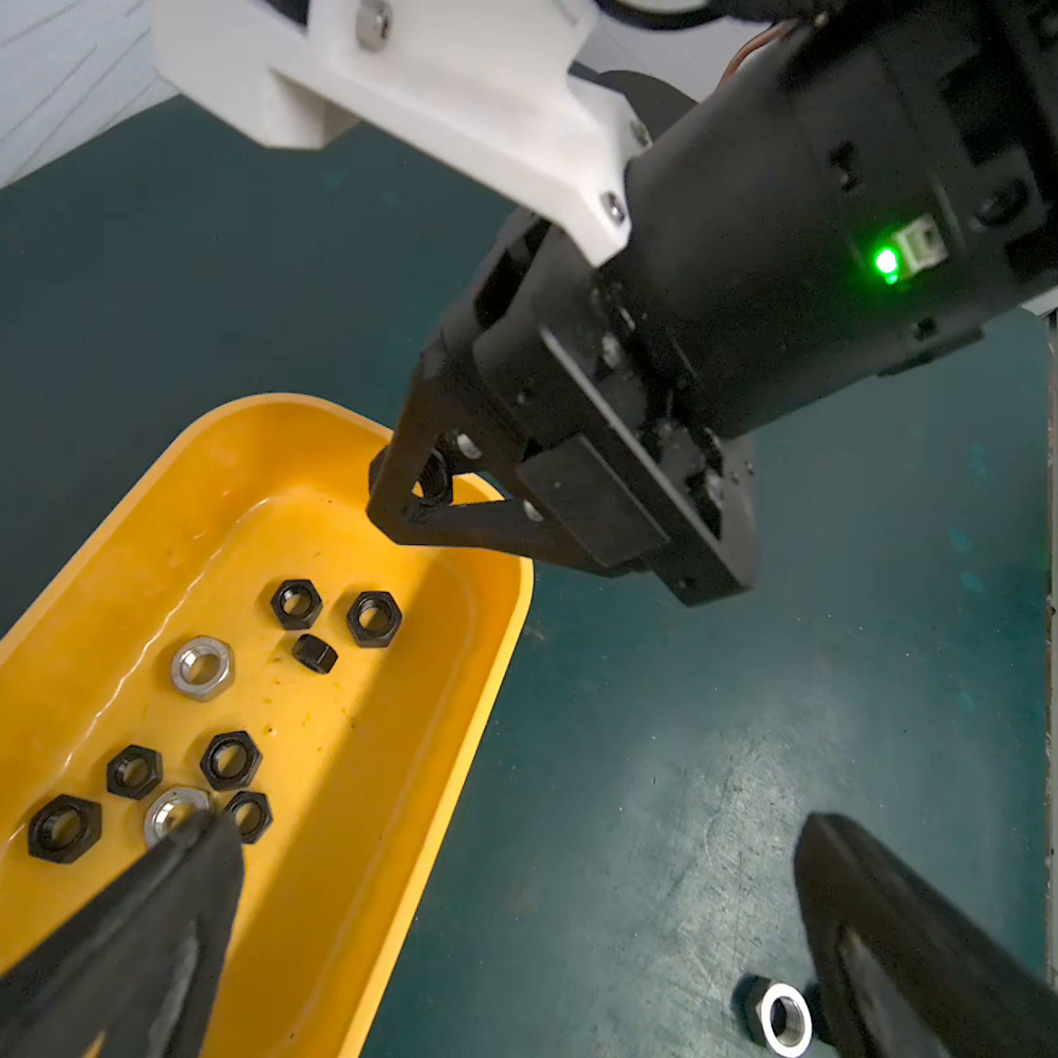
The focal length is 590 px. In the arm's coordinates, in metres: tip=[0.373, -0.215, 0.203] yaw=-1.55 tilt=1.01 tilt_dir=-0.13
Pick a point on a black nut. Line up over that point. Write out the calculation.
Black nut: pixel (66, 828)
Spot straight below the gripper: (435, 861)
Gap right in the image ~ -0.139 m
Gap up in the image ~ 0.011 m
Image right, in the arm's axes = (cos(yaw), sin(yaw)) = (cos(-1.55), sin(-1.55)) = (0.021, -1.000)
Image up, in the arm's axes = (-sin(yaw), cos(yaw)) = (1.000, 0.021)
Move = gap right * image right + gap up * image up = -0.139 * (0.021, -1.000) + 0.011 * (1.000, 0.021) = (0.008, 0.139) m
Goal = tip + move = (0.373, -0.215) + (0.008, 0.139) = (0.381, -0.076) m
Length of the move = sqrt(0.008**2 + 0.139**2) = 0.139 m
Already lined up (within 0.02 m)? 0.139 >= 0.02, so no
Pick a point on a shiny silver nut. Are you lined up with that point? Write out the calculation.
Shiny silver nut: pixel (202, 670)
Spot straight below the gripper: (435, 861)
Gap right in the image ~ -0.104 m
Gap up in the image ~ 0.071 m
Image right, in the arm's axes = (cos(yaw), sin(yaw)) = (cos(-1.55), sin(-1.55)) = (0.021, -1.000)
Image up, in the arm's axes = (-sin(yaw), cos(yaw)) = (1.000, 0.021)
Move = gap right * image right + gap up * image up = -0.104 * (0.021, -1.000) + 0.071 * (1.000, 0.021) = (0.069, 0.105) m
Goal = tip + move = (0.373, -0.215) + (0.069, 0.105) = (0.442, -0.110) m
Length of the move = sqrt(0.069**2 + 0.105**2) = 0.126 m
Lined up (within 0.02 m)? 0.126 >= 0.02, so no
